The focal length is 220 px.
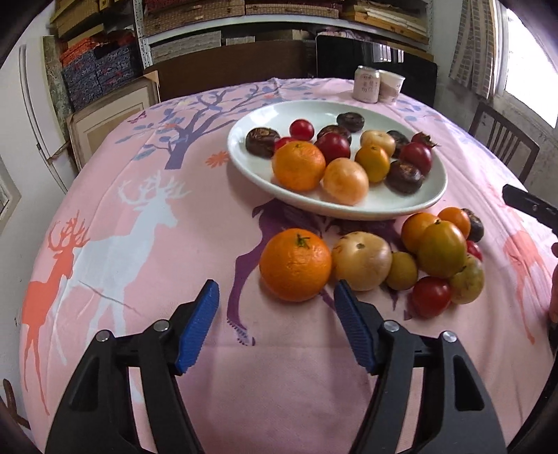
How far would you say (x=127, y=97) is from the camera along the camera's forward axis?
0.777 metres

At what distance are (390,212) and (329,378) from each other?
0.117 meters

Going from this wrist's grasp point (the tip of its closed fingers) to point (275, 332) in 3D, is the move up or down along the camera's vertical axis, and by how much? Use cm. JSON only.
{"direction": "down", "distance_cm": 2.9}

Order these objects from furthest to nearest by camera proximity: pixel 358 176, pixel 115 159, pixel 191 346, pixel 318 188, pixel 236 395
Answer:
pixel 115 159
pixel 318 188
pixel 358 176
pixel 236 395
pixel 191 346

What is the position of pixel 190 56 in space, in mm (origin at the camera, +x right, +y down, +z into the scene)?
(-448, -916, 785)

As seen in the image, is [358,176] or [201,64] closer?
[358,176]

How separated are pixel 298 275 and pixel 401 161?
0.577ft

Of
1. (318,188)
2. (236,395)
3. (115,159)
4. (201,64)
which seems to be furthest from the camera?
(201,64)

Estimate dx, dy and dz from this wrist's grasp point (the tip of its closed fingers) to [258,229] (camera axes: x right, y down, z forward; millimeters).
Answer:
(-14, -36, 48)

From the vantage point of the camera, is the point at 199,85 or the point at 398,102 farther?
the point at 199,85

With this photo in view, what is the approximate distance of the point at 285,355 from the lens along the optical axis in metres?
0.114

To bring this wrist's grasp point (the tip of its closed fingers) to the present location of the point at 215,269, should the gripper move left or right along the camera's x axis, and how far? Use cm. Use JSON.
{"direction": "left", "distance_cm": 4.5}

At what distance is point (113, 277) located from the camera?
0.142 meters

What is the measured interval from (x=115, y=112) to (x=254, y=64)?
0.809 metres

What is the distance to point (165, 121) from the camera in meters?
0.377

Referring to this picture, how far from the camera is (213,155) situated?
25.9 cm

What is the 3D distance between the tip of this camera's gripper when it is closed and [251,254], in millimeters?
40

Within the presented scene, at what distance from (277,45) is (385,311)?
4.170ft

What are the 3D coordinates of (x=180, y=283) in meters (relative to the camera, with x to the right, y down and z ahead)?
(-0.071, 0.039, 0.145)

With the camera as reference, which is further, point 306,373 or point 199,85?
point 199,85

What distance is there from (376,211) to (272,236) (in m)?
0.083

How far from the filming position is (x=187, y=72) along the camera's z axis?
84.2cm

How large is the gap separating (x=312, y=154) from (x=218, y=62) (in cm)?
112.0

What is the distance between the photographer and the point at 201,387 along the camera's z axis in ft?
0.321

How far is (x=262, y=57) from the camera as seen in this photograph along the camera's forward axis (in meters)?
0.880

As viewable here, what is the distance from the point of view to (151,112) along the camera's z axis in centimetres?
43.6

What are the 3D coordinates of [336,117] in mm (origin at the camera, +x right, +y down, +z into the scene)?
(95, -178, 297)
